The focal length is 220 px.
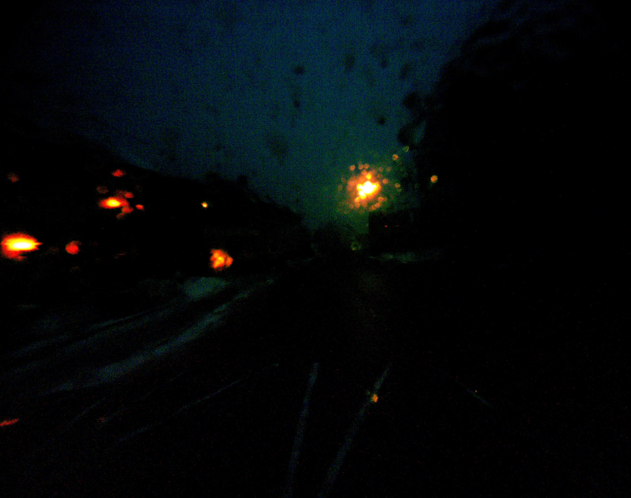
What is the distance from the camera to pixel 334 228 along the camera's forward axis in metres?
68.1

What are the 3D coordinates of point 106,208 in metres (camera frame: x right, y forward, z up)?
(-11.95, 12.61, 2.47)

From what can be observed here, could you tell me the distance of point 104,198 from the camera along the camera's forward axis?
1280 cm

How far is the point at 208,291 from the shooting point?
8.71 metres

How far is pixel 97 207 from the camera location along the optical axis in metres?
12.0

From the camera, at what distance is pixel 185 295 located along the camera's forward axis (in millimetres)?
8394

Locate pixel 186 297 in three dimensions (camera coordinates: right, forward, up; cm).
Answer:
(-478, 814, -167)

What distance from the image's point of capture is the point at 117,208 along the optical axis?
13437 millimetres

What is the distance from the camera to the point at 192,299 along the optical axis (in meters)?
7.17

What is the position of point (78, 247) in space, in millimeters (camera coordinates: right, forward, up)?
(-11922, 11115, 175)

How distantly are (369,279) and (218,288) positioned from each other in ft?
23.5

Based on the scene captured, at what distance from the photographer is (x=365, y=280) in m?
11.2

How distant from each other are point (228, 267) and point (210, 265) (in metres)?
1.87

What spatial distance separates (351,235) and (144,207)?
6437 cm

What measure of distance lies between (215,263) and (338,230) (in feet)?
177

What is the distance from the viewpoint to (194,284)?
973cm
